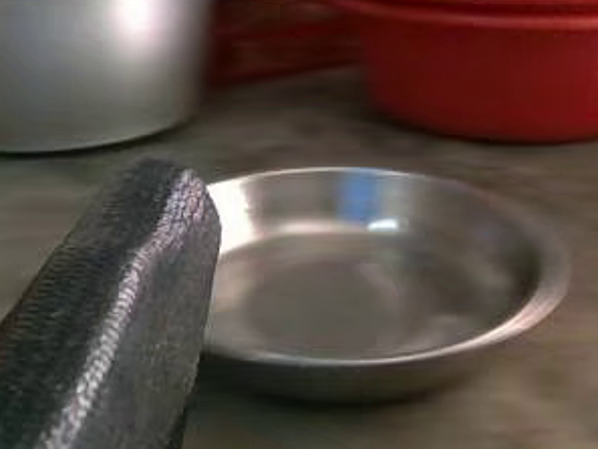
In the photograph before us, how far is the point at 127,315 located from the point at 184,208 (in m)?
0.022

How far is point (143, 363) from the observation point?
0.073m

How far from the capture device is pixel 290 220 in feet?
1.264

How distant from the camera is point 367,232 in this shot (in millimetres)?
380

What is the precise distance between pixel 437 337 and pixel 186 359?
239 millimetres

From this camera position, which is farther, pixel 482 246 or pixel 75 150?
pixel 75 150

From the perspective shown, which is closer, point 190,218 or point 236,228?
point 190,218

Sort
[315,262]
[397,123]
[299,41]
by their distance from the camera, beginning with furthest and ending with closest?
[299,41] > [397,123] > [315,262]

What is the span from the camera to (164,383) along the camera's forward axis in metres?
0.079

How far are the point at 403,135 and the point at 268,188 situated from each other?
0.207 metres

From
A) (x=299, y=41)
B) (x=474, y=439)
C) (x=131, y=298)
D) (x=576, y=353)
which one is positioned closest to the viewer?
(x=131, y=298)

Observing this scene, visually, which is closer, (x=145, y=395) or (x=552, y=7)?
(x=145, y=395)

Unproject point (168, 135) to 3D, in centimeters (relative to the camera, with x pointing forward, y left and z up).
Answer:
(56.9, 8.9, 6.2)

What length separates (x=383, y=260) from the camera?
1.200 ft

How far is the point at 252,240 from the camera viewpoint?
1.235 ft

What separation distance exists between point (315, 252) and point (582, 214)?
0.152m

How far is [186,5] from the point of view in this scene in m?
0.528

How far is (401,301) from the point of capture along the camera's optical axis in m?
0.338

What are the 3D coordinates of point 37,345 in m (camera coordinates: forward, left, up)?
(0.066, 0.020, -0.009)

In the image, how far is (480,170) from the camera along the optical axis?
49.9 cm

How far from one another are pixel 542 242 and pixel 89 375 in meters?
0.282

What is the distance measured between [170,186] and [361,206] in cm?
29.7

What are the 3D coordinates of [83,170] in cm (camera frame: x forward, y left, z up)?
(50.6, 13.0, 3.4)
